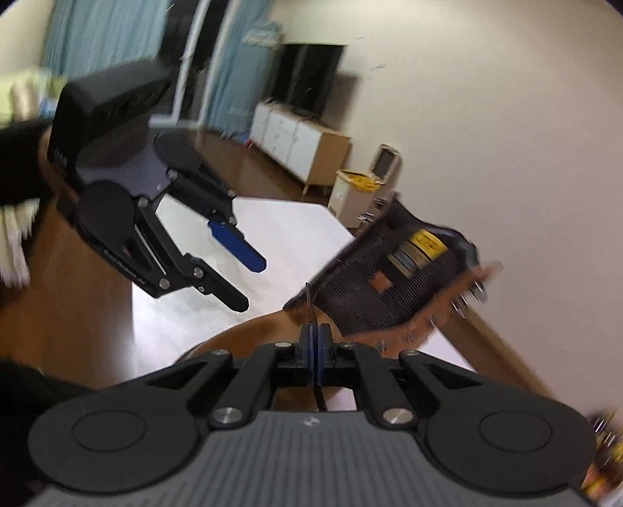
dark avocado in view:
NO
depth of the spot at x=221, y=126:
335 cm
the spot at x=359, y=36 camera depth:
211 cm
